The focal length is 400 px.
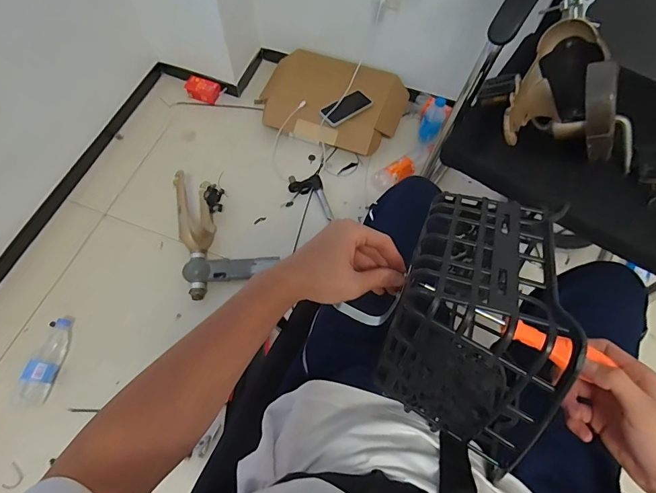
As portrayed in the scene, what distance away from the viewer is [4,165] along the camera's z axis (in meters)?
1.012

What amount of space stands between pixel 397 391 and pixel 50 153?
1.207 m

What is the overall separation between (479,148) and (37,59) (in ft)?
3.689

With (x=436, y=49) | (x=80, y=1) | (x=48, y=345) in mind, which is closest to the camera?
(x=48, y=345)

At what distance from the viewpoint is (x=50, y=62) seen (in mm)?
1060

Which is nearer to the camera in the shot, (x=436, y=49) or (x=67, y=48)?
(x=67, y=48)

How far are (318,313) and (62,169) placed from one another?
41.31 inches

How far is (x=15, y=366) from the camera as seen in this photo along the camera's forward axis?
97.1 cm

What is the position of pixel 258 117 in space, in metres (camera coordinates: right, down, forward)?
(-0.234, -0.431, 1.327)

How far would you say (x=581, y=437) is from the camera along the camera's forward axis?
1.221 ft

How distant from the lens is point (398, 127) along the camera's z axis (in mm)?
1333

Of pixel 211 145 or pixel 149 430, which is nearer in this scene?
pixel 149 430

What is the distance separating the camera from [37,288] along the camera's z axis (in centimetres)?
105.8

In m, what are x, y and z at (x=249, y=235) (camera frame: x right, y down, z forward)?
(-0.235, -0.032, 1.176)

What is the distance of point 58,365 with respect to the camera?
0.956 m

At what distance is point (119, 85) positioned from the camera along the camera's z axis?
1.276 metres

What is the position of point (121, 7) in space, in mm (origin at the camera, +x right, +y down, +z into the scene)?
(-630, -727, 1198)

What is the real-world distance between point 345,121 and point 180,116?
566 millimetres

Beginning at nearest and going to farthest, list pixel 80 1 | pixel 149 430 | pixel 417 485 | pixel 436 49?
pixel 149 430
pixel 417 485
pixel 80 1
pixel 436 49

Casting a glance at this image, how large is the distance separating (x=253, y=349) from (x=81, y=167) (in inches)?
44.93

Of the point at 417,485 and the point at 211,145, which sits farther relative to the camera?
the point at 211,145

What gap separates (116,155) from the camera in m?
1.258

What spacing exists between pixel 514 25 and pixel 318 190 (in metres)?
0.676
